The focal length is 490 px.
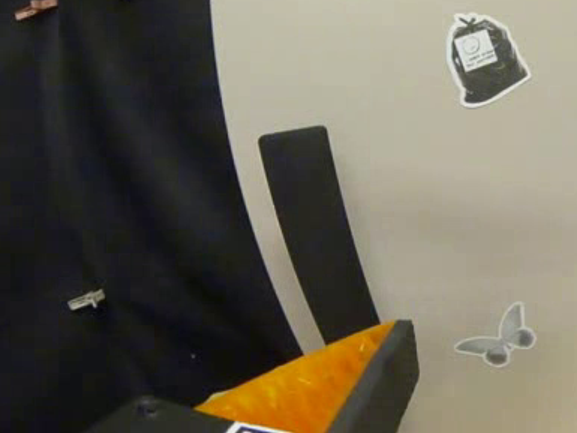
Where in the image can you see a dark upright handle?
(315, 234)

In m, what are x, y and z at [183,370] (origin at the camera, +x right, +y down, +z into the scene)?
(-0.251, 0.362, 0.969)

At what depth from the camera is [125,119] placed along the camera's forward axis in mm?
915

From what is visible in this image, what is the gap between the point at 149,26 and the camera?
92.0cm

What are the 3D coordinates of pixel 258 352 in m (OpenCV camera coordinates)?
(-0.082, 0.300, 0.941)

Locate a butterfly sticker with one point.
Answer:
(496, 336)

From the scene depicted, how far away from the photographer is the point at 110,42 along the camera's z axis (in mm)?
950

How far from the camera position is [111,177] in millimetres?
908

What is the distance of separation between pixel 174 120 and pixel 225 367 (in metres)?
0.539

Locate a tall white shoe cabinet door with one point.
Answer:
[499,159]

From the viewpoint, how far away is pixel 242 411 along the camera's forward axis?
0.373ft

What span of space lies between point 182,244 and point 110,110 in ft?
1.053

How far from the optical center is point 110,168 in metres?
0.911

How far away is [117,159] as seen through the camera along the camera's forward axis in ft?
2.978

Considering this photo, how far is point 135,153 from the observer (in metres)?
0.900
